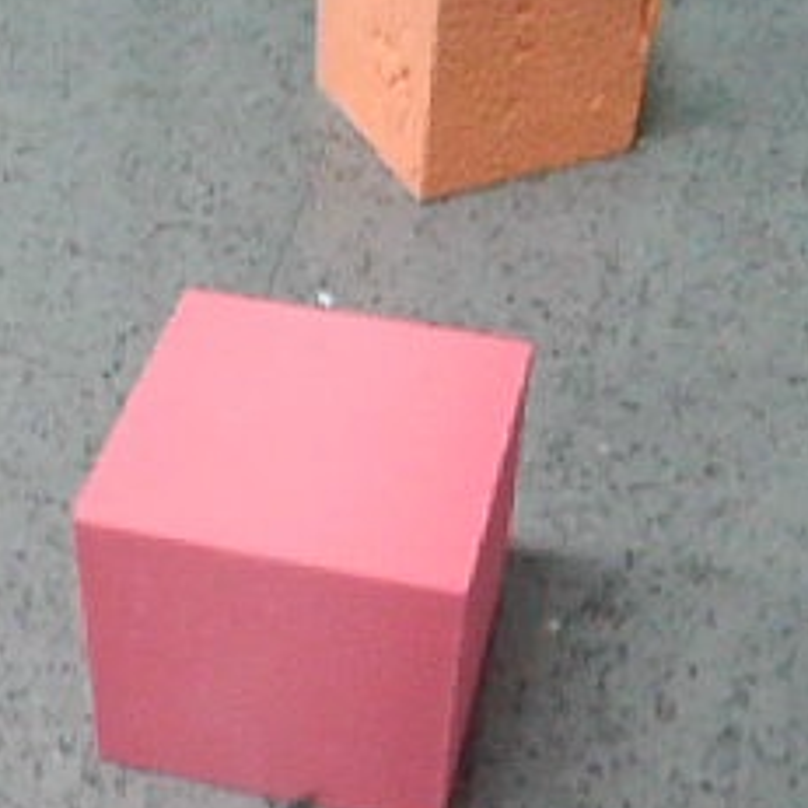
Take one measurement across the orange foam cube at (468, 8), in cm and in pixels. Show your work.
Physical span ≈ 8.4 cm
Endpoints: (320, 8), (655, 8)
Apparent span = 655 − 320 = 335 px
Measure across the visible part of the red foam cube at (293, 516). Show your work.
Physical span ≈ 8.2 cm
Endpoints: (239, 787), (334, 314)
Apparent span = √((334 − 239)² + (787 − 314)²) = 482 px
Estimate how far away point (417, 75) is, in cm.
40.4
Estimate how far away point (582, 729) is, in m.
0.307
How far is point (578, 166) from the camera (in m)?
0.432
